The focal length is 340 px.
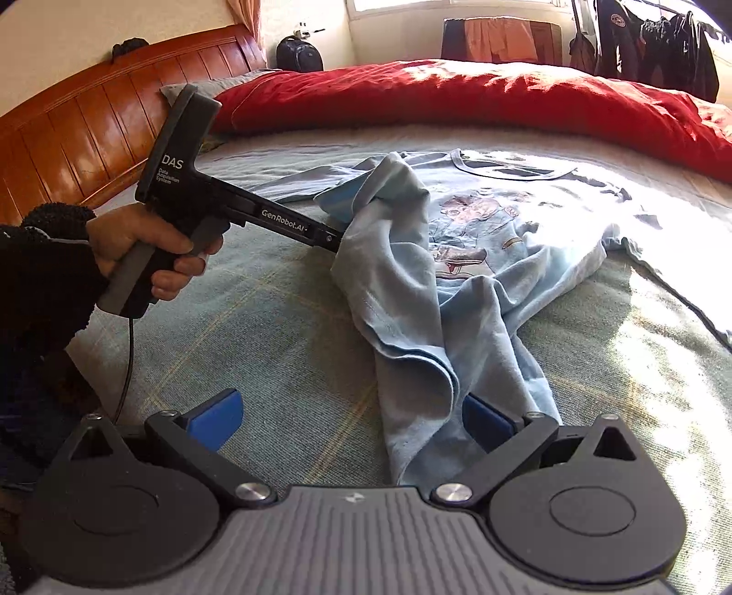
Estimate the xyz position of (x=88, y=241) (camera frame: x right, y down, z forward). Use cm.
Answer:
(-21.7, -5.9, 20.9)

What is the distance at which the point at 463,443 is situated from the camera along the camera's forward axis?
171 mm

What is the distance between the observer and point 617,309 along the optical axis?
8.13 inches

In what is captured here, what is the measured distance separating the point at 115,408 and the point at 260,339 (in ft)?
0.504

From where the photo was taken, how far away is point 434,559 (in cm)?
3.9

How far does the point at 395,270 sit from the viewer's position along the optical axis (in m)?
0.224

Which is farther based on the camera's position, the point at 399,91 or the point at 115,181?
the point at 115,181

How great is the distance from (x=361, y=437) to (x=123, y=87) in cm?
149.7

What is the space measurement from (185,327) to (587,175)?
532 millimetres

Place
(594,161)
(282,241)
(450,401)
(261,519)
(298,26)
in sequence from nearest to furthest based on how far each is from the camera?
(261,519), (450,401), (282,241), (594,161), (298,26)

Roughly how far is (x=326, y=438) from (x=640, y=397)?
0.203 m

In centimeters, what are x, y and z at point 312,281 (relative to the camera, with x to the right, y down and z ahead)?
(-3.9, -3.0, 30.5)

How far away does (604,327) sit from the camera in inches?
7.83

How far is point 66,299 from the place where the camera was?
0.201m

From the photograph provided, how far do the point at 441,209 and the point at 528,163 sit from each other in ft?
0.769

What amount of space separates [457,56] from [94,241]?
190.2cm

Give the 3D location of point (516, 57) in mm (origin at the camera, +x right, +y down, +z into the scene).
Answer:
(795, -1271, 1185)

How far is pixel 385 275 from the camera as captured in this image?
0.224 m

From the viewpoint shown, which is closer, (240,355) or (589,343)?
(589,343)

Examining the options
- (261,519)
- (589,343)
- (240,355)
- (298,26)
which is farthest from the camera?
(298,26)

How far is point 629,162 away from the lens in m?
0.430

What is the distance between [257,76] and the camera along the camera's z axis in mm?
1304
